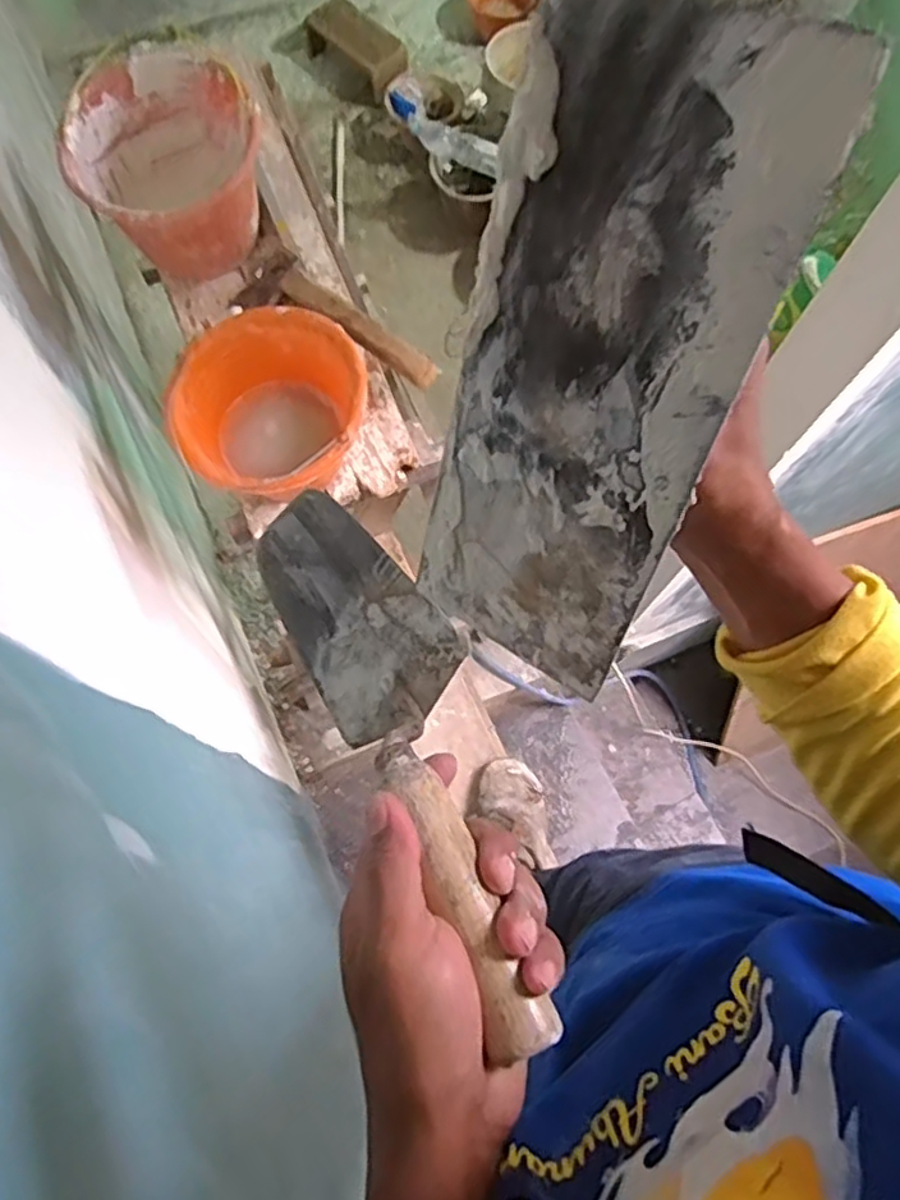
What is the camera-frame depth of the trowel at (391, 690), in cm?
38.7
